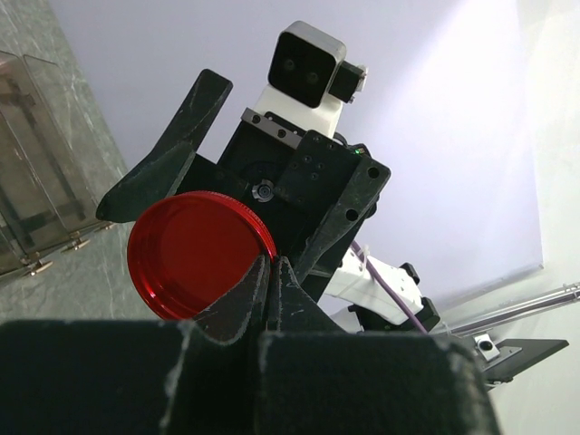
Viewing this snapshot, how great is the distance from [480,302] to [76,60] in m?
1.034

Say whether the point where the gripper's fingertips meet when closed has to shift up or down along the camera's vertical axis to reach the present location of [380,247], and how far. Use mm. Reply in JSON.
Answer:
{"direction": "down", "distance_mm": 47}

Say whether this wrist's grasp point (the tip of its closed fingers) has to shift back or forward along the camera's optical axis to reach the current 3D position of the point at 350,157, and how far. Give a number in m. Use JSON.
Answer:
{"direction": "forward", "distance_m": 0.081}

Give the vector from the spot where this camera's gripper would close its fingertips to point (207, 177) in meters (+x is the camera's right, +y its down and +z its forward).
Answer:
(-0.048, -0.046, 0.084)

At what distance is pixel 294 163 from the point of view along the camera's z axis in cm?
23.3

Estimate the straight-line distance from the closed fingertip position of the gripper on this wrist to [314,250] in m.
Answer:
0.036

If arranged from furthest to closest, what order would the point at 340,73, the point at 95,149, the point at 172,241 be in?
1. the point at 95,149
2. the point at 340,73
3. the point at 172,241

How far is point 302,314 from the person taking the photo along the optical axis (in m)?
0.085

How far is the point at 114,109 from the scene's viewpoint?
72.8 cm

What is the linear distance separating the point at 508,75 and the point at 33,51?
0.876 meters

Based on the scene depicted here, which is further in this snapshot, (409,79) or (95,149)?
(409,79)

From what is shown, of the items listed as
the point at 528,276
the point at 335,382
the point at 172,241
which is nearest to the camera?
the point at 335,382

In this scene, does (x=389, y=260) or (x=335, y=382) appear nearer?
(x=335, y=382)

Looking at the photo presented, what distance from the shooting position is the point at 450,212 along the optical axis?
0.802 m

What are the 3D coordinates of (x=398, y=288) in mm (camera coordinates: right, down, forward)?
(139, 88, 450)

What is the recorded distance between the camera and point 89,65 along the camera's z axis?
0.706m

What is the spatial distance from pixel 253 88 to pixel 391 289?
0.497 meters

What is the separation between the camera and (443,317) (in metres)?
0.869

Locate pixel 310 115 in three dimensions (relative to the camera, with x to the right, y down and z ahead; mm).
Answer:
(15, -72, 246)

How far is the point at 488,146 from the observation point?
762mm

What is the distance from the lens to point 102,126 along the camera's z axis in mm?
691

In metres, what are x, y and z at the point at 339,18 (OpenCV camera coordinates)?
(0.100, -0.396, 0.692)

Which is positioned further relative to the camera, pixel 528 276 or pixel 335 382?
pixel 528 276

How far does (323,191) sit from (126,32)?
26.49 inches

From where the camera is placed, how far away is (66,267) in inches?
18.39

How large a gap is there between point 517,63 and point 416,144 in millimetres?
254

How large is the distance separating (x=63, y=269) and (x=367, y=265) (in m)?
0.392
